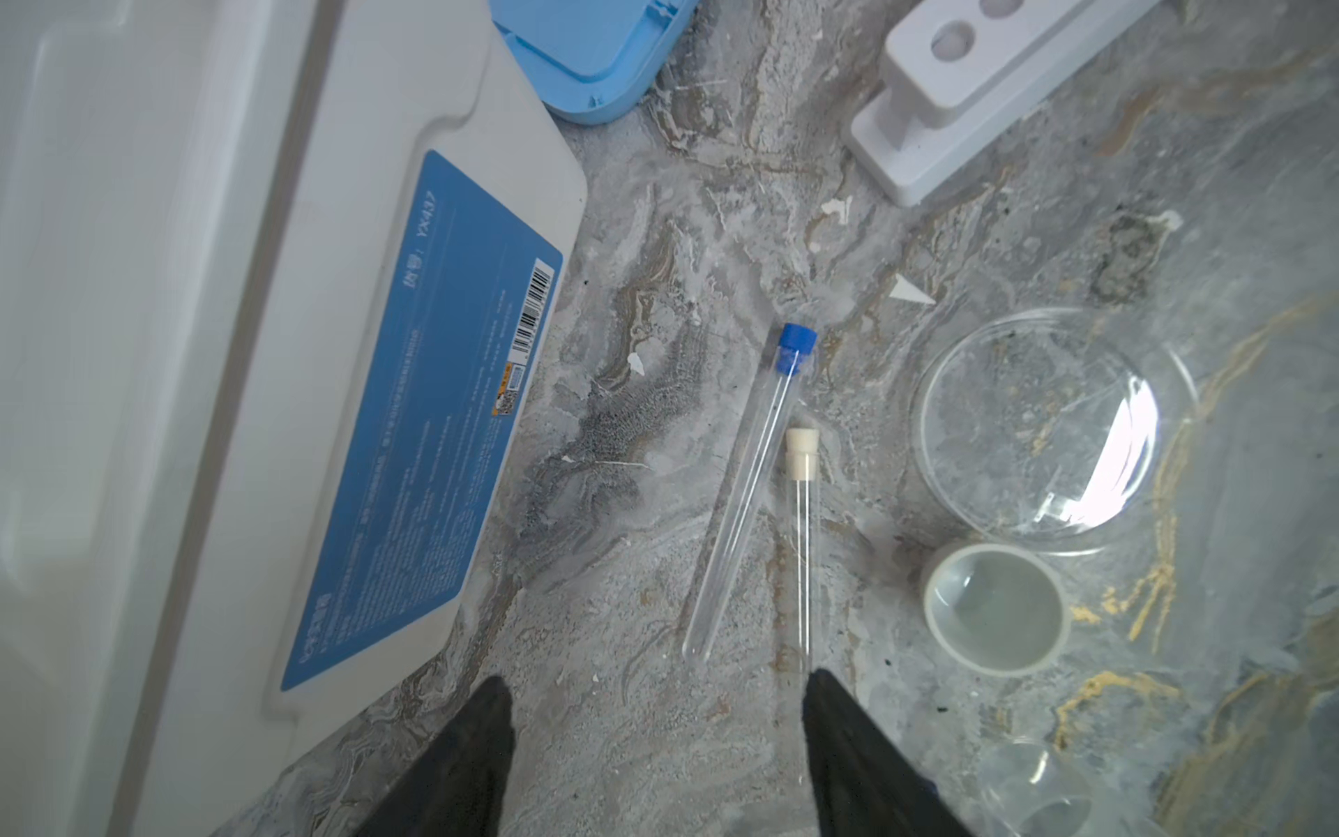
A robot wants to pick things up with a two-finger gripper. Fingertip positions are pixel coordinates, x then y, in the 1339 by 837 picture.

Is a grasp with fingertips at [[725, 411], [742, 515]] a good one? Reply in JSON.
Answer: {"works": false, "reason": "misses"}

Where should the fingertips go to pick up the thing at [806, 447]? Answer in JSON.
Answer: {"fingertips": [[762, 453], [840, 453]]}

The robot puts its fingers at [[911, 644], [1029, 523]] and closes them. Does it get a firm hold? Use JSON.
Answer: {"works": true}

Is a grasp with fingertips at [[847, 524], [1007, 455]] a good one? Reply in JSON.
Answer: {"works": false, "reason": "slips"}

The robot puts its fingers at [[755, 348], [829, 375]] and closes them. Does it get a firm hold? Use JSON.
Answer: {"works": true}

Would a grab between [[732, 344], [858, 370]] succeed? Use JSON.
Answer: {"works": true}

